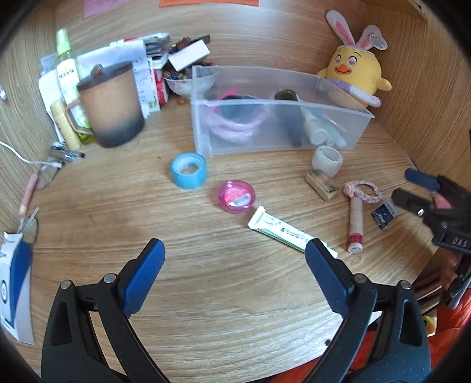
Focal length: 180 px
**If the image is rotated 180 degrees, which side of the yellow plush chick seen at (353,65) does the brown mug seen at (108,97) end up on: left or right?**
Right

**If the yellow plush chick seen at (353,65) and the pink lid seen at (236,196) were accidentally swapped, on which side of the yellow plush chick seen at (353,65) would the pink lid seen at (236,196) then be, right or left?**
Right

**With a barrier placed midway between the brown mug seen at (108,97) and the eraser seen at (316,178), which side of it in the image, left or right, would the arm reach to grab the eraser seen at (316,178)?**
Right

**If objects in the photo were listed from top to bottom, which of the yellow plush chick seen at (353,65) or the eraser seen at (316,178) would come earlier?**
The yellow plush chick

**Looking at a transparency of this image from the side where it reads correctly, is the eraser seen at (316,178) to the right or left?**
Right

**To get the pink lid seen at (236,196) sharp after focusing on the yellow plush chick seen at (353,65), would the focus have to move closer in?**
Yes

